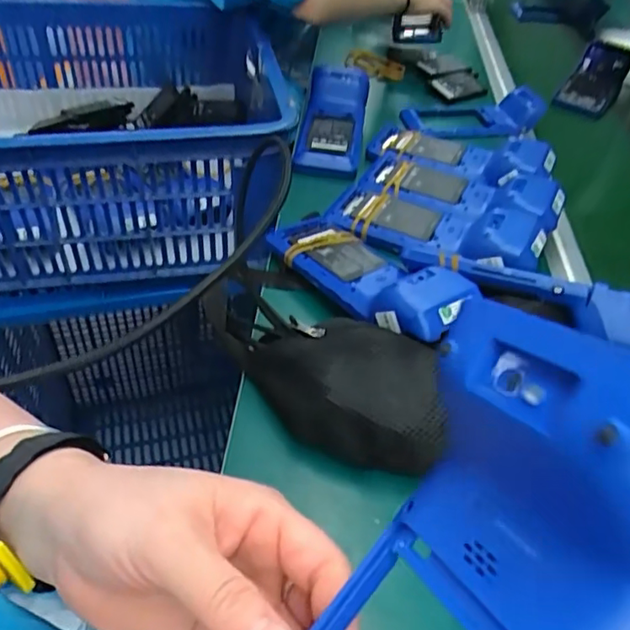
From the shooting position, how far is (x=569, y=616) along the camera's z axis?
0.128 m

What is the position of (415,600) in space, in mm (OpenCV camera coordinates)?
(61, 174, 353)

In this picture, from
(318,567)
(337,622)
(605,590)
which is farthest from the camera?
(318,567)

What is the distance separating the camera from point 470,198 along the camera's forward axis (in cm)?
68.7

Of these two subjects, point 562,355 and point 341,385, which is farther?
point 341,385

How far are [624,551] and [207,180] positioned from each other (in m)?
0.540

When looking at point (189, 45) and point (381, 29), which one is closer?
point (189, 45)

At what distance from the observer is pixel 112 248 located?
0.629 meters

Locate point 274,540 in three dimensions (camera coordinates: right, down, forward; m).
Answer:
(-0.015, 0.083, 0.215)

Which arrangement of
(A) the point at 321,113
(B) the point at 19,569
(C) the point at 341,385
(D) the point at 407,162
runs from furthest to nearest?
(A) the point at 321,113 > (D) the point at 407,162 > (C) the point at 341,385 > (B) the point at 19,569

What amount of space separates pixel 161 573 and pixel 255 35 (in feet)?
2.356

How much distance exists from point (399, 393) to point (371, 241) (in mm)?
251

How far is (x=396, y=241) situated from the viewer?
0.613 m

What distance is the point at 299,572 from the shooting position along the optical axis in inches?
8.18

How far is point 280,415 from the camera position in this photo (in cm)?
45.5

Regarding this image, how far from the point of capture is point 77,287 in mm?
646

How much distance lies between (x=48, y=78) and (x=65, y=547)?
0.767 meters

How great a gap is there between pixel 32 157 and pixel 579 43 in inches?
54.44

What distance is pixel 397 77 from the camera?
3.192 ft

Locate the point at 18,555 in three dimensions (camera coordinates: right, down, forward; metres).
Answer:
(-0.120, 0.098, 0.236)

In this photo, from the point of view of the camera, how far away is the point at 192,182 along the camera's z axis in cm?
59.5

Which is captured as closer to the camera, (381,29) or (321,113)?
(321,113)

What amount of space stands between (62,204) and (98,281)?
0.102m
